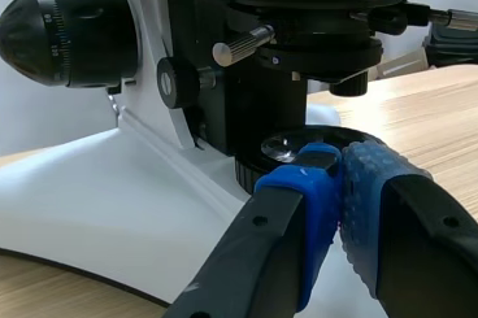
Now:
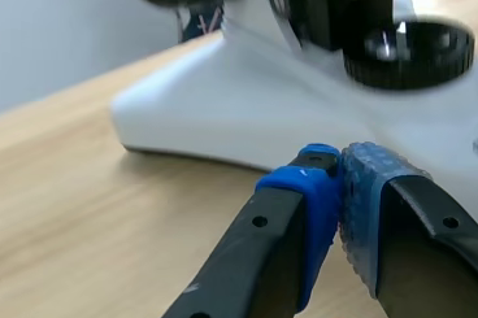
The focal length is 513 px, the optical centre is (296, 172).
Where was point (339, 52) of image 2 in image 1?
[232, 157]
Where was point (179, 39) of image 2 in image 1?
hidden
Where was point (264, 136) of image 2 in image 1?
[134, 247]
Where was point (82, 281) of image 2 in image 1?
out of view
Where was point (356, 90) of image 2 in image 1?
[247, 200]
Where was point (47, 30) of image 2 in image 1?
out of view
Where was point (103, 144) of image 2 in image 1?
out of view
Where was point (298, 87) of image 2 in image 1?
[183, 191]
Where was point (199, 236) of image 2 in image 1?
out of view
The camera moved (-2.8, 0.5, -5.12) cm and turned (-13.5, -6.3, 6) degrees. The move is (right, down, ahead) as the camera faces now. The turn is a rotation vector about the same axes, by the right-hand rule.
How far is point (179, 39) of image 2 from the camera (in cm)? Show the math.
Match in image 1: hidden, so can't triangulate
Depth by eye: about 144.5 cm
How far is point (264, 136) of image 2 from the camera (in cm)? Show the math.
Match in image 1: (134, 247)
Lens distortion: small
Corrected for the turn = (134, 247) rotated by (13.5, 6.3, -6) degrees = (198, 138)
Parallax in x = 198 - 264 = -66 px
Pixels from centre = 198 - 296 = -98 px
Depth = (focal length * move right - pixels from centre * move ahead) / parallax = (513 * (-2.8) - (-98) * (-5.12)) / (-66) = (-1436.4 - 501.76) / (-66) = -1938.16 / (-66) = 29.4 cm
